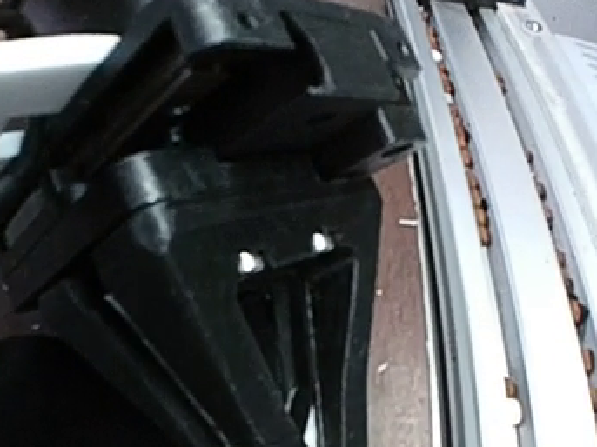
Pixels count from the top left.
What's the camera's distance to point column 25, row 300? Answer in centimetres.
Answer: 12.1 cm.
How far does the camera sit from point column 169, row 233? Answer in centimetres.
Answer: Maybe 9.0 cm.
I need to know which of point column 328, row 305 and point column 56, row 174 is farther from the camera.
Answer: point column 328, row 305
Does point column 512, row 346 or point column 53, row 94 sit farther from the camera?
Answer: My answer is point column 512, row 346.
